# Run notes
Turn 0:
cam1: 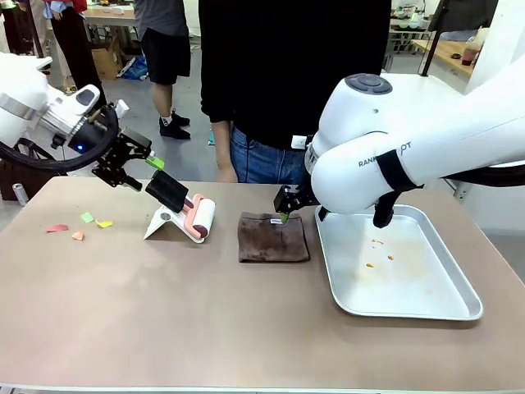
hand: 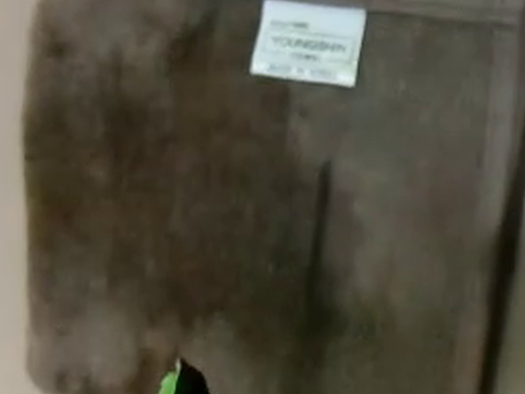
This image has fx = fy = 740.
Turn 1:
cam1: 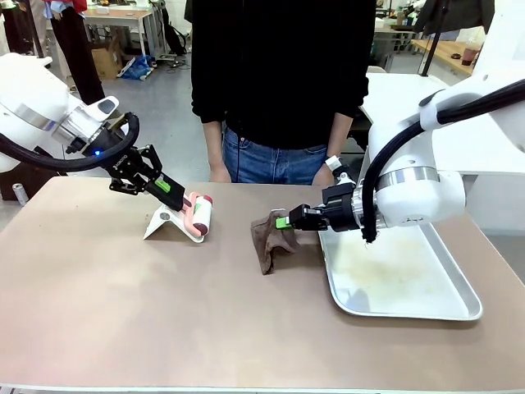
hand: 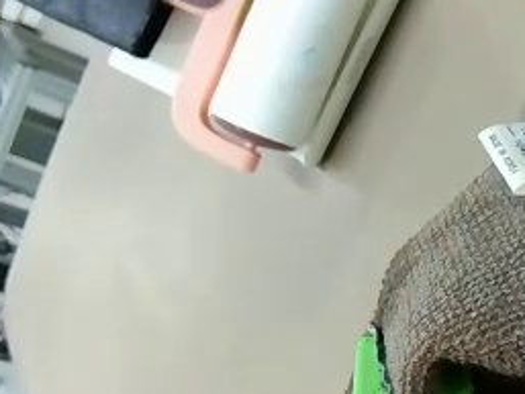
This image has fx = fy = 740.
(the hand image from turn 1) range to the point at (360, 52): 323 mm
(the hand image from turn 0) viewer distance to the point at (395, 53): 207 mm
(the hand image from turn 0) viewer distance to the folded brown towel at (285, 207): 225 mm
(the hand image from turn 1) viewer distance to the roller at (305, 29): 305 mm
